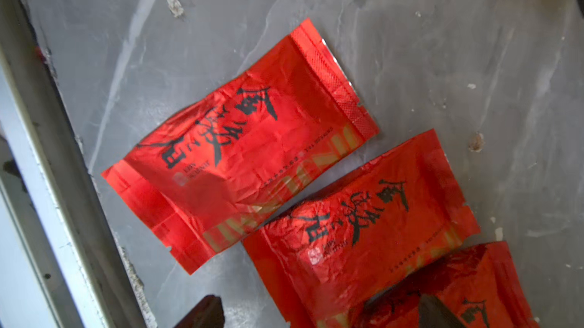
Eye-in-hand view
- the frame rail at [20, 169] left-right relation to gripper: left
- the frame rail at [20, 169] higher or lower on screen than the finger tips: higher
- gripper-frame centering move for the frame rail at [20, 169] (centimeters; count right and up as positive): [-13.4, 3.3]
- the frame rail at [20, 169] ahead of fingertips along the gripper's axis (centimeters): 3.9
